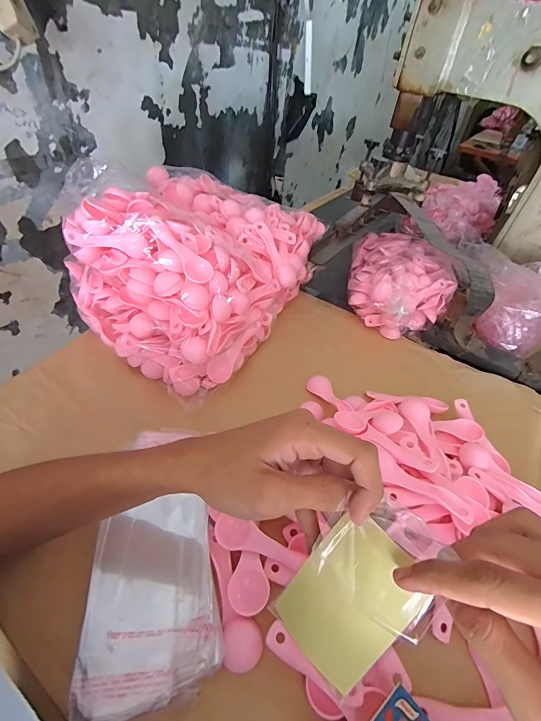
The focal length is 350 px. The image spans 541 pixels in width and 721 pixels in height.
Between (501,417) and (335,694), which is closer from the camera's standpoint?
(335,694)

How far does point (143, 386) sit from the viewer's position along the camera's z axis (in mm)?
479

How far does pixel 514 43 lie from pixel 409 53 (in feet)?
0.541

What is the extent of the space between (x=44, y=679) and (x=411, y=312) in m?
0.621

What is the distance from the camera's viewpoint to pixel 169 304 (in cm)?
43.4

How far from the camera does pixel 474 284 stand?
0.561 metres

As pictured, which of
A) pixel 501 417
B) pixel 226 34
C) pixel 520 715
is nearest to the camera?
pixel 520 715

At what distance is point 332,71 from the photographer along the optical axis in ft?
5.193

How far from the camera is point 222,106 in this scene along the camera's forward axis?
3.807 ft

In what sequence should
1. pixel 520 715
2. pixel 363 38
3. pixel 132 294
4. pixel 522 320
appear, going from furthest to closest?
pixel 363 38 > pixel 522 320 > pixel 132 294 > pixel 520 715

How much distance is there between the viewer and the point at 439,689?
0.908 feet

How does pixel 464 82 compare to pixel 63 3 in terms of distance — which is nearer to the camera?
pixel 464 82

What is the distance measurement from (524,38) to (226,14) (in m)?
0.897

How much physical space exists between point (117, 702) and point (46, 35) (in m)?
1.111

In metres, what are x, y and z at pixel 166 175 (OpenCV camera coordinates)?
(-0.186, -0.331, 0.615)

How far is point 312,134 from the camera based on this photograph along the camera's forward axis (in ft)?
5.414

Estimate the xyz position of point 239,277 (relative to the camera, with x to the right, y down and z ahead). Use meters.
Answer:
(-0.041, -0.111, 0.465)

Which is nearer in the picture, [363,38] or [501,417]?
[501,417]

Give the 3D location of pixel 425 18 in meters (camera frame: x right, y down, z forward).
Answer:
(0.266, -0.590, 0.595)

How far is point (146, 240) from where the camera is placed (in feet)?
1.428

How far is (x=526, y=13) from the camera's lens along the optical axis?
0.531m

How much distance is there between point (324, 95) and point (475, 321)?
1.534m

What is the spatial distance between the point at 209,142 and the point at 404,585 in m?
1.344
